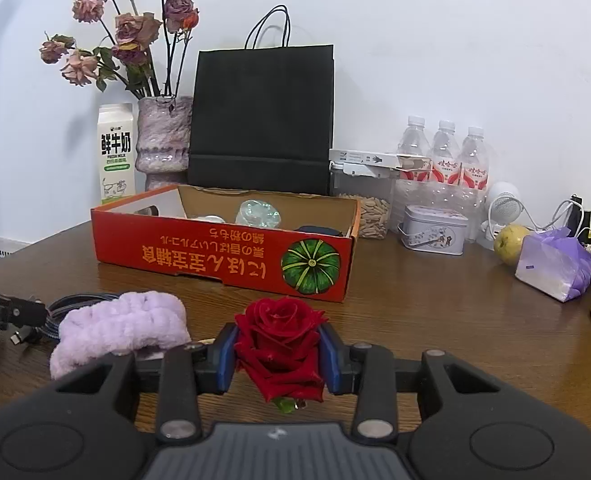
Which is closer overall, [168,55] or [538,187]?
[168,55]

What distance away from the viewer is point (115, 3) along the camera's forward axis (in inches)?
23.47

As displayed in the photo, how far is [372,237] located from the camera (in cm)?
56.4

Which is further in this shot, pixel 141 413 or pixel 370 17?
pixel 370 17

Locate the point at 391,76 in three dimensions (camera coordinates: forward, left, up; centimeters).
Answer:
(57.8, -19.0, 31.9)

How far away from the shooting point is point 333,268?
323 millimetres

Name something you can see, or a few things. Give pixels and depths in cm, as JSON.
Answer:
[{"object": "table", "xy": [456, 332], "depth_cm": 28.7}, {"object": "red rose", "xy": [281, 343], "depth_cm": 11.5}, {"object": "red box", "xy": [222, 253], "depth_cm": 34.3}]

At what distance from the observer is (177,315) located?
8.22 inches

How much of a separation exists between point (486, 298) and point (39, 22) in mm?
1297

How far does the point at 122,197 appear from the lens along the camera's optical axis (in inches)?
22.76

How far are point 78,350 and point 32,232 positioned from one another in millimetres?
988

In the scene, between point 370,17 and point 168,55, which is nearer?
point 168,55

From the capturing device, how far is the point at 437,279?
1.342 feet

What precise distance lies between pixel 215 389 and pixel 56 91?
1.00 metres

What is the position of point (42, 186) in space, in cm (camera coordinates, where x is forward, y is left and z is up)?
(78.5, 75.7, 16.9)

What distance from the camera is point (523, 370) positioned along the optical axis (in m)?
0.22

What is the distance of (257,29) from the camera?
23.28 inches

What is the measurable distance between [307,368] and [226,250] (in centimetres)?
24.1
